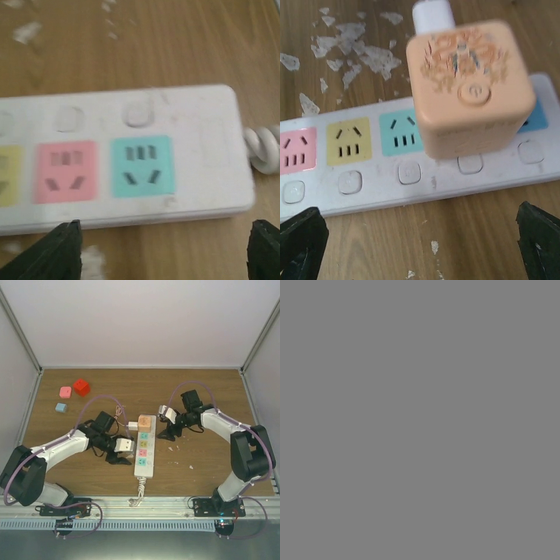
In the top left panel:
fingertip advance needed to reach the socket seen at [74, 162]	0.067 m.
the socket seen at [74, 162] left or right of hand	Left.
